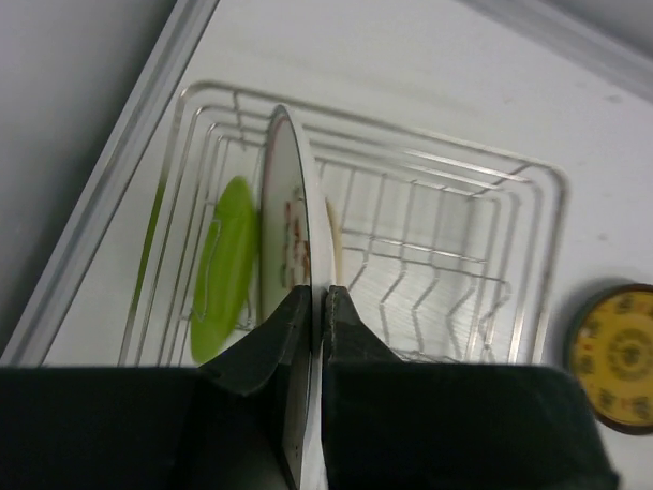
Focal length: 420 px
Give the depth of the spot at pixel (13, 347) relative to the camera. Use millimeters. 397 millimeters.
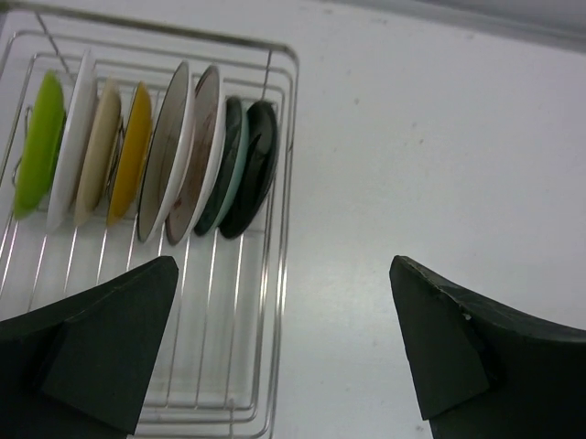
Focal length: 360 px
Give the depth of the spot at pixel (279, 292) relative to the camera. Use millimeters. 423 millimeters.
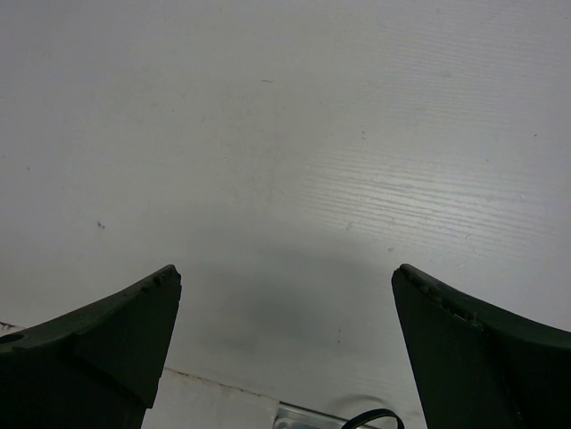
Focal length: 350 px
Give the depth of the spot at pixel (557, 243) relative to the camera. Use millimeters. 266 millimeters.
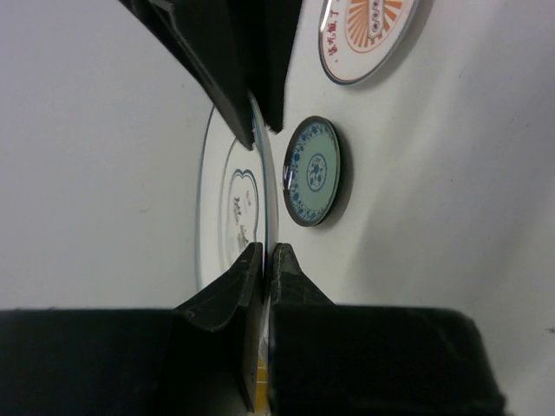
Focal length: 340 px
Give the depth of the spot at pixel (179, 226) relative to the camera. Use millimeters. 827 millimeters.
